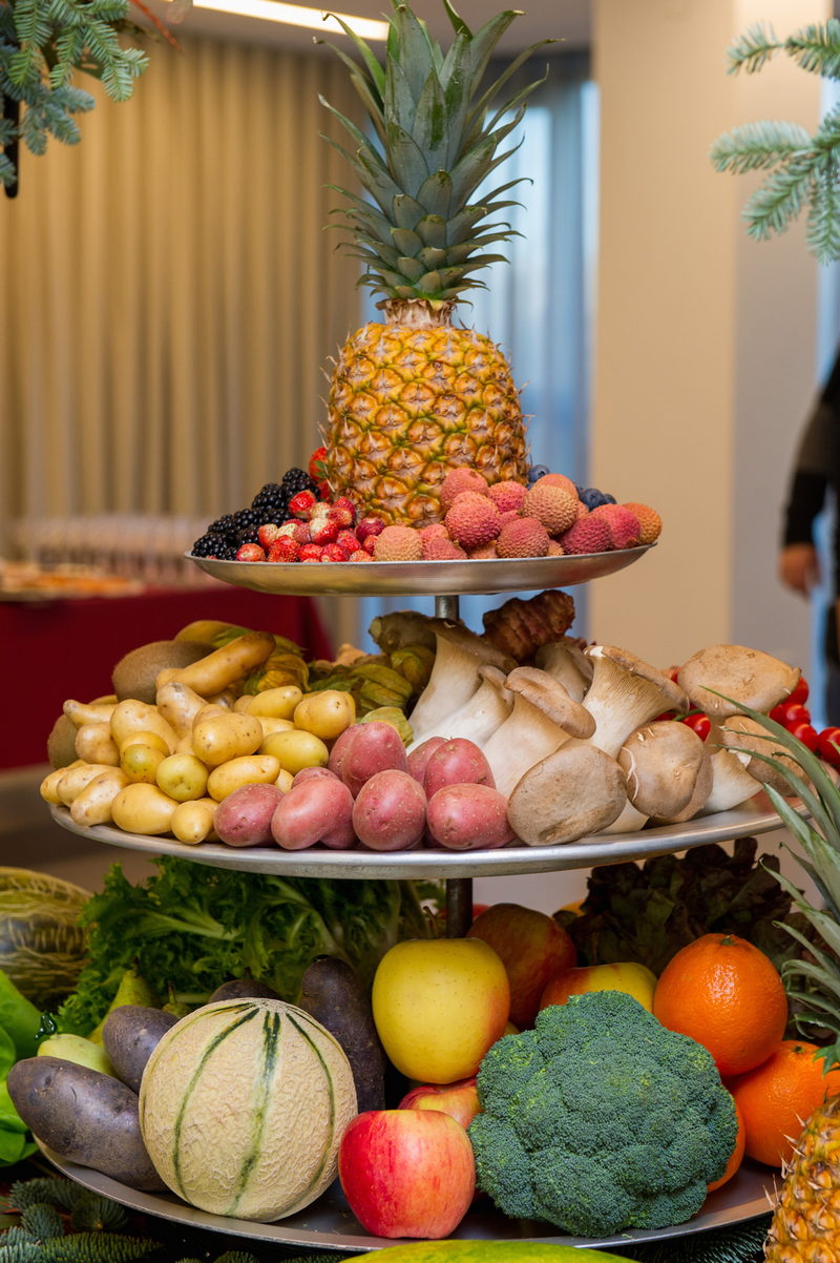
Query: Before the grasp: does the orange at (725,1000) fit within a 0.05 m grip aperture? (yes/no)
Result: no
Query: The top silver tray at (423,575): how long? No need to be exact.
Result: roughly 0.3 m
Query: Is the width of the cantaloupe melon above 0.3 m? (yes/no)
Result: no
